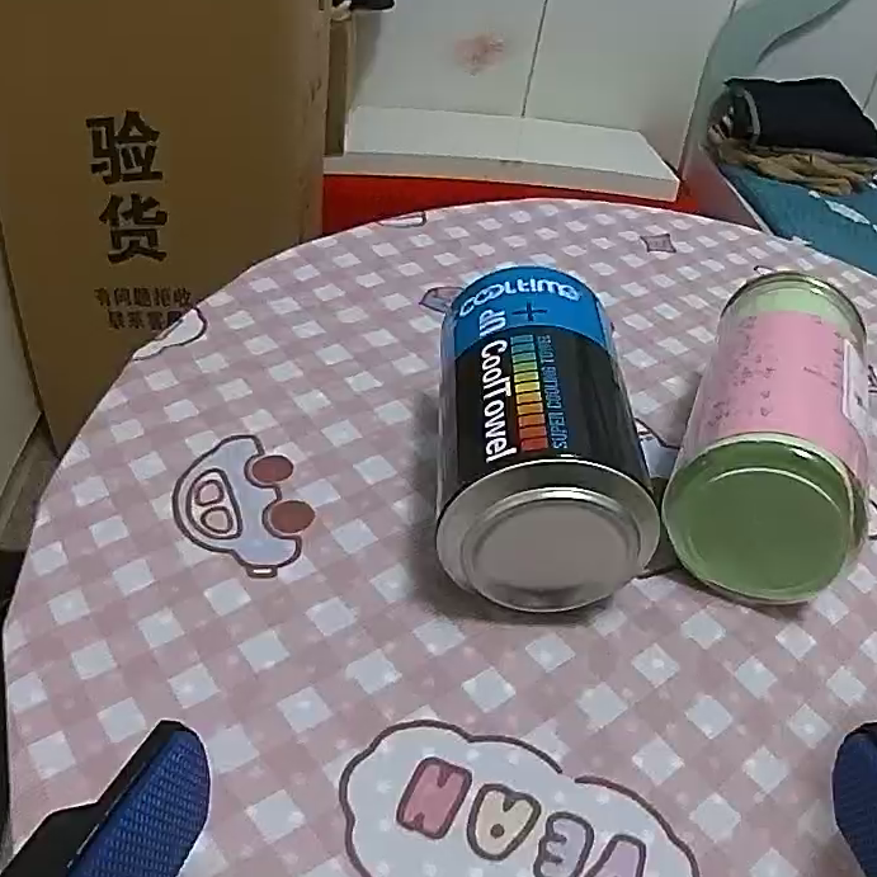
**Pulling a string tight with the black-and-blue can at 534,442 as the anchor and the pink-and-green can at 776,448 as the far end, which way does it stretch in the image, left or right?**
Right

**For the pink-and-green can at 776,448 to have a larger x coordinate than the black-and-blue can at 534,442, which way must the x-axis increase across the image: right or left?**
Right

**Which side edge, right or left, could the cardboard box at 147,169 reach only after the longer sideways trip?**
Right

